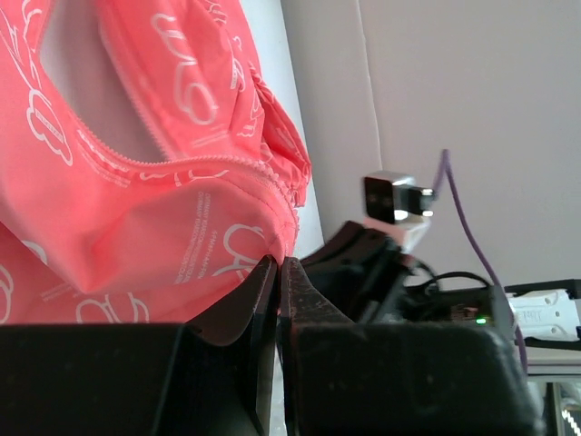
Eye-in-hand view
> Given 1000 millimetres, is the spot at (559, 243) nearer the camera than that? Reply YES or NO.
YES
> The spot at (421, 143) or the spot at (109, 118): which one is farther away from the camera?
the spot at (421, 143)
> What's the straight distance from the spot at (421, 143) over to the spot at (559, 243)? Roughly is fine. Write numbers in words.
three hundred twenty-six millimetres
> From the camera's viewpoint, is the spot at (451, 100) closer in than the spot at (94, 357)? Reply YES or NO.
NO
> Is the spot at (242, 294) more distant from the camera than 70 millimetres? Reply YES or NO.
YES
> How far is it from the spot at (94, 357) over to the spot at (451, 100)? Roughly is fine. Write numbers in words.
seven hundred seventy-four millimetres
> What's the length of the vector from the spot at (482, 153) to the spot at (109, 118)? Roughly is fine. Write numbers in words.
six hundred sixty-six millimetres
